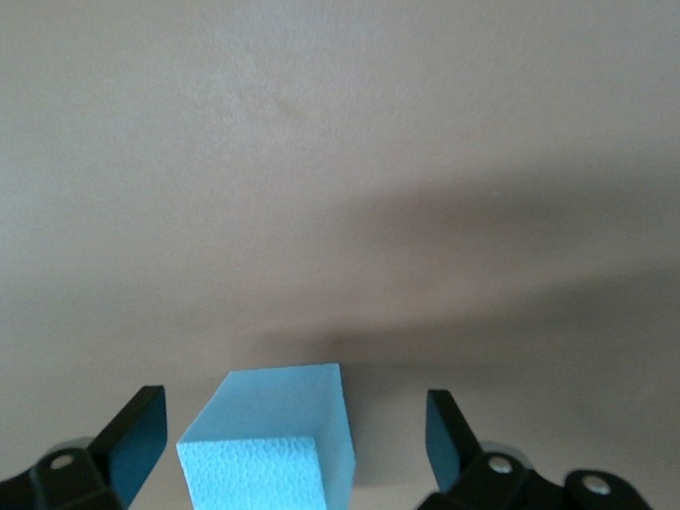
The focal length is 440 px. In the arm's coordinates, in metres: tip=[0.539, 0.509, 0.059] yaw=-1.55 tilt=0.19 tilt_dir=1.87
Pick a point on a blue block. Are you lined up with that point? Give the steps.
Blue block: pixel (266, 447)
Where the gripper would land: (327, 336)
Gap right in the picture ≈ -0.010 m
Gap up in the picture ≈ -0.015 m
Picture right, in the arm's axes = (cos(yaw), sin(yaw)) = (cos(-1.55), sin(-1.55)) = (0.021, -1.000)
Picture up, in the arm's axes = (-sin(yaw), cos(yaw)) = (1.000, 0.021)
Move = gap right × picture right + gap up × picture up = -0.010 × (0.021, -1.000) + (-0.015) × (1.000, 0.021) = (-0.015, 0.010) m
New position = tip + move = (0.539, 0.509) + (-0.015, 0.010) = (0.524, 0.519) m
Length of the move = √((-0.015)² + 0.010²) = 0.018 m
Lined up (within 0.02 m)? 0.018 < 0.02, so yes
